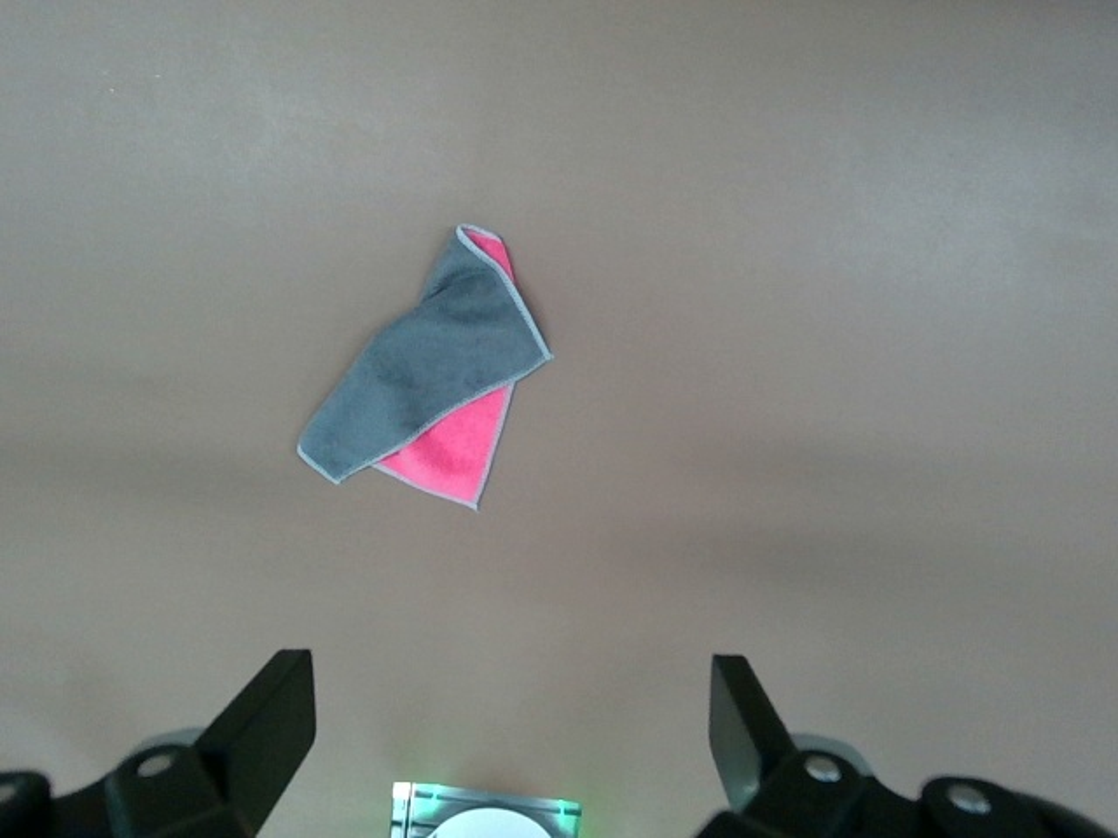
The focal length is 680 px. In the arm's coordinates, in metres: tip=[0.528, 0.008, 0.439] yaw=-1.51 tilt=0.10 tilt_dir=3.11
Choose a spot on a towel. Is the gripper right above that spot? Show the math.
Towel: at (428, 376)
Spot straight below the gripper: (550, 380)
Offset right in the picture ≈ -0.106 m
Offset up in the picture ≈ 0.006 m
Picture right, in the arm's axes = (cos(yaw), sin(yaw)) = (cos(-1.51), sin(-1.51)) = (0.061, -0.998)
Picture up, in the arm's axes = (-sin(yaw), cos(yaw)) = (0.998, 0.061)
Move = offset right · picture right + offset up · picture up = -0.106 · (0.061, -0.998) + 0.006 · (0.998, 0.061) = (0.000, 0.106) m
Target = tip + move = (0.528, 0.008) + (0.000, 0.106) = (0.528, 0.114) m
Length of the move = √(0.000² + 0.106²) = 0.106 m
Lined up (within 0.02 m)? 0.106 ≥ 0.02, so no
